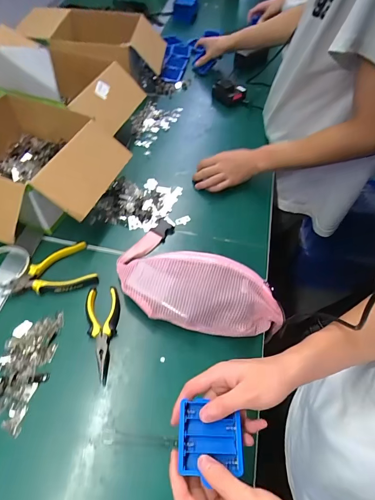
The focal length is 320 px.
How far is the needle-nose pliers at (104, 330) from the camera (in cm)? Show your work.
Opposite edges: (114, 287), (103, 386)
Physical size across the line of sight ≈ 16.4 cm
Size in the image = √((114 - 103)² + (386 - 287)²) = 100 px
Depth = focal length × physical size / size in the image = 320 × 16.4 / 100 = 52.5 cm
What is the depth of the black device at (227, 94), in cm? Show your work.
Opposite edges: (213, 85), (244, 99)
Physical size across the line of sight ≈ 9.2 cm
Size in the image = √((244 - 213)² + (99 - 85)²) = 34 px
Depth = focal length × physical size / size in the image = 320 × 9.2 / 34 = 86.6 cm
